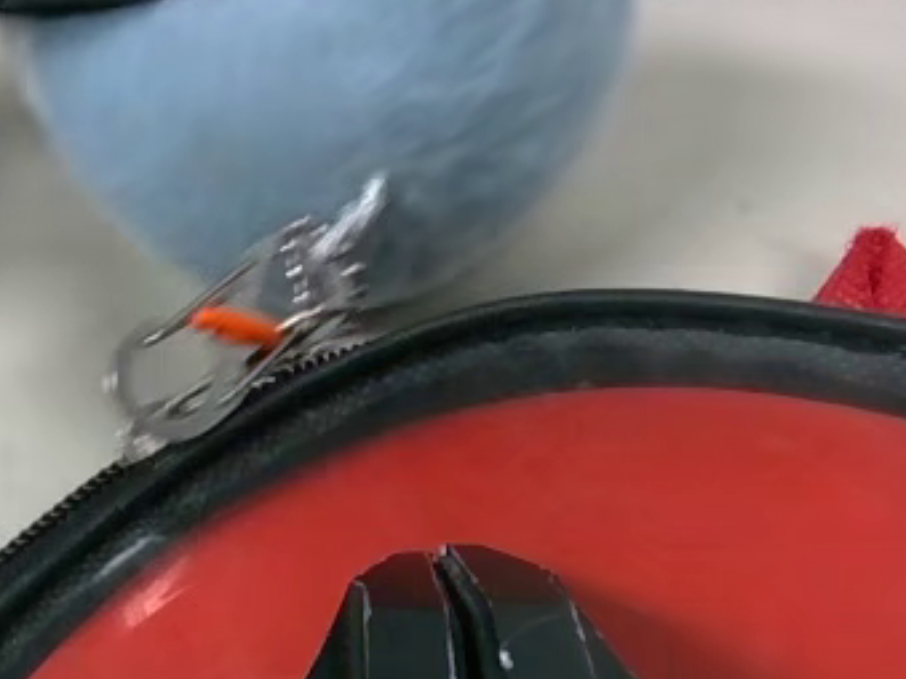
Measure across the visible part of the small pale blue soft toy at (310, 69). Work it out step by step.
Actual span ≈ 6.8 cm
Opposite edges: (25, 69), (616, 69)
Apparent span = 616 - 25 = 591 px
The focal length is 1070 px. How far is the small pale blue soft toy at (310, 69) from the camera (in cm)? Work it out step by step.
Depth = focal length * actual span / apparent span = 1070 * 6.8 / 591 = 12.3 cm
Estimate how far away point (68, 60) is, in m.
0.121
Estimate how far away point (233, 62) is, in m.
0.115
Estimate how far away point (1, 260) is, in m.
0.187
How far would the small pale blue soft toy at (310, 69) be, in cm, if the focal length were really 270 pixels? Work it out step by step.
Depth = focal length * actual span / apparent span = 270 * 6.8 / 591 = 3.1 cm
